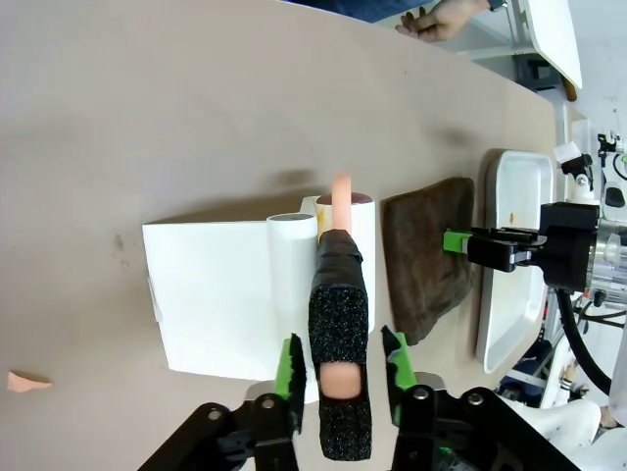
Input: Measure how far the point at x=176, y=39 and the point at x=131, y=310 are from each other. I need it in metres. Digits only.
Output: 0.179
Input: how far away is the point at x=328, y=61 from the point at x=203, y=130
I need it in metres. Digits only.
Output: 0.127
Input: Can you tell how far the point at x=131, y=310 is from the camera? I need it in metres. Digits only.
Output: 0.207
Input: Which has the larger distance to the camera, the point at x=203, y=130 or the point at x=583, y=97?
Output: point at x=583, y=97
